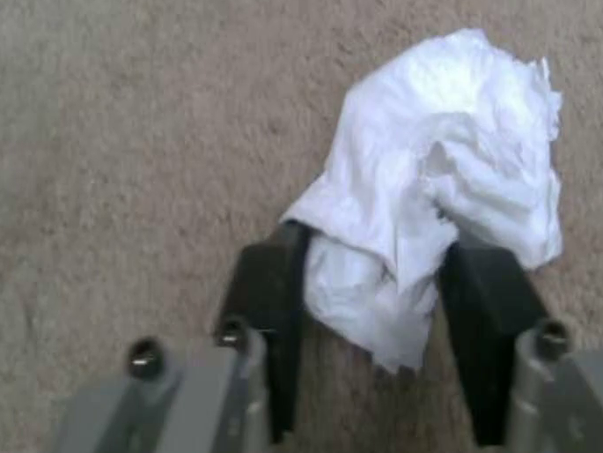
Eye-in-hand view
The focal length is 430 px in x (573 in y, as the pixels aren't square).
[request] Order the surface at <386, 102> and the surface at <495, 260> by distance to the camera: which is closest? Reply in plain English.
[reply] It's the surface at <495, 260>.
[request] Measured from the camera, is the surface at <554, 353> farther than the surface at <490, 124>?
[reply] nope
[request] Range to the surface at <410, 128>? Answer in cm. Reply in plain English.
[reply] Its depth is about 12.3 cm.
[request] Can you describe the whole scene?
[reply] A crumpled piece of white tissue or paper is between the two black fingers of a gripper, whose grey parts show at the bottom of the view. Beneath it is a plain brownish surface that looks like carpet. No other loose objects are visible.
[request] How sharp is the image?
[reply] Somewhat blurry and low resolution
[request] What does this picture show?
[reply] A gripper's two black fingers are on either side of a crumpled white tissue above a brown carpet-like surface.
